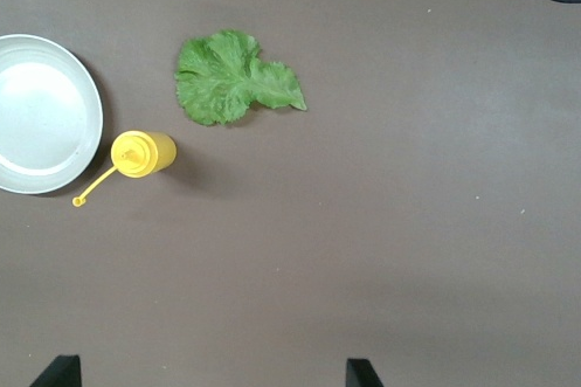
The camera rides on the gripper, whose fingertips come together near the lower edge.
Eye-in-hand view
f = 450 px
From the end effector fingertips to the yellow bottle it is 31.7 cm.
